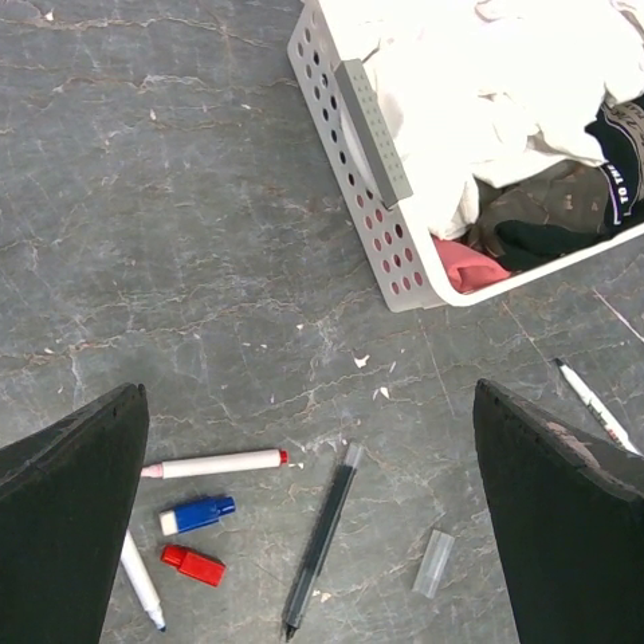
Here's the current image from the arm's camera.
Query: The white red-ended pen at (262, 459), left of the hand or right of it? Answer in a sentence.
Result: Relative to the gripper, the white red-ended pen at (262, 459) is on the left.
Query: how far from the dark pen at (344, 475) are the gripper tips right now
Answer in a sentence.
Result: Measured at the fingertips, my distance to the dark pen at (344, 475) is 21.8 cm.
Query: Must the end effector translate rightward to align with the white blue-ended pen at (609, 423)? (yes/no)
Result: yes
Query: With 5 cm more along my pointing direction, would I still be short of the white red-ended pen at (262, 459)? (yes/no)
Result: yes
Query: After going 17 cm forward, am I still short of the white blue-ended pen at (609, 423)? (yes/no)
Result: no
Query: What is the lateral distance, with direction, from the gripper tips to the red cap at (199, 566)? Answer in a sentence.
Result: The lateral move that lines the hand up with the red cap at (199, 566) is 6.1 cm to the left.
